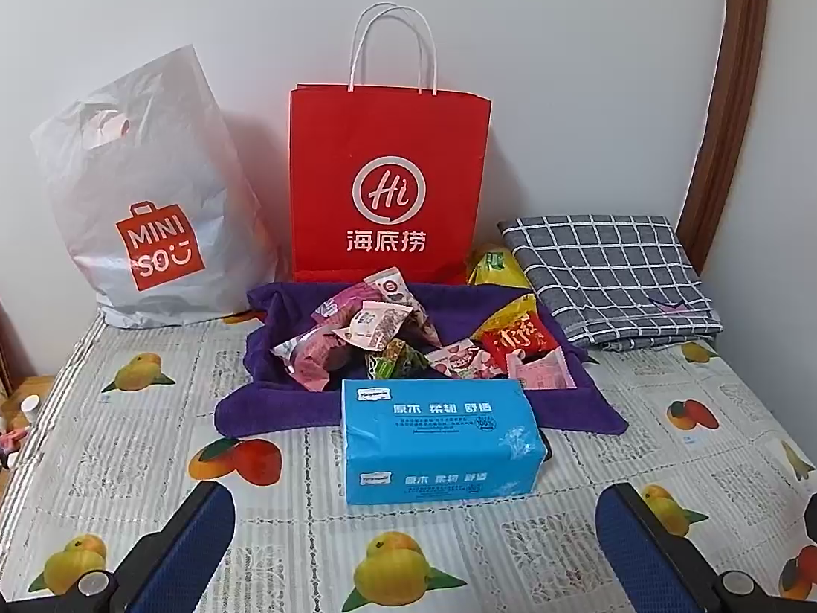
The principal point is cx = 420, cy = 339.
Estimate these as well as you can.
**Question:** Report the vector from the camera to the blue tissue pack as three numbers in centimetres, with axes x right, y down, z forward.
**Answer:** (0.4, 6.0, 33.1)

